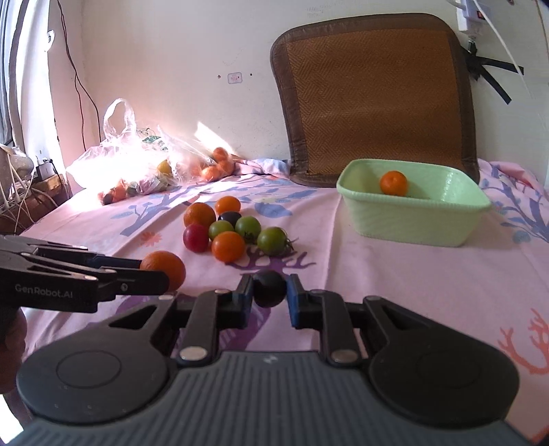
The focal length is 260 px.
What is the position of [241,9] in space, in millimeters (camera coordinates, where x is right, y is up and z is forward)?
(-60, 454, 410)

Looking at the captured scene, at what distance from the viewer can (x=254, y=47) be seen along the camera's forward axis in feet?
1.47

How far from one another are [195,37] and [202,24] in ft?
0.12

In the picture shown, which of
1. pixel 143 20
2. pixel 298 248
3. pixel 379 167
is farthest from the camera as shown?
pixel 143 20

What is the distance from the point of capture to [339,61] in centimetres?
40.0

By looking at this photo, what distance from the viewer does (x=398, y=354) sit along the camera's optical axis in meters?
0.05

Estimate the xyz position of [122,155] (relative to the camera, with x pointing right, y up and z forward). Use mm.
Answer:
(-326, 146, 491)

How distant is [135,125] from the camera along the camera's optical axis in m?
0.48

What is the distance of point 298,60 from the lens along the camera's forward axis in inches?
16.69

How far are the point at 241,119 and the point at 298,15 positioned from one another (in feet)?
0.87

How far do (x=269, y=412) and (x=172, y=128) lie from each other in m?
0.68

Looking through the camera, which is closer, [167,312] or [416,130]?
[167,312]

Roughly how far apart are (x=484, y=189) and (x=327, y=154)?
326 millimetres

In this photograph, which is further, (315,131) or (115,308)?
(315,131)

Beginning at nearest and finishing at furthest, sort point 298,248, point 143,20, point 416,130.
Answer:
point 298,248
point 416,130
point 143,20

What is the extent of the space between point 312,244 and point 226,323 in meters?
0.18

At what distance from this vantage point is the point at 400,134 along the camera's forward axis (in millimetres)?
418

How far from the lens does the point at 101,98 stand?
0.63 meters

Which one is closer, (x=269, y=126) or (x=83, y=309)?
(x=83, y=309)

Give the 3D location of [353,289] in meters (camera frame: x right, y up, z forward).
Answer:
(0.068, -0.055, 0.193)

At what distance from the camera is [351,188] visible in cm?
31.0

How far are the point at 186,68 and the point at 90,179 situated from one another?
0.34 metres

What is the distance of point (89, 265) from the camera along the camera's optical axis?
0.16 meters
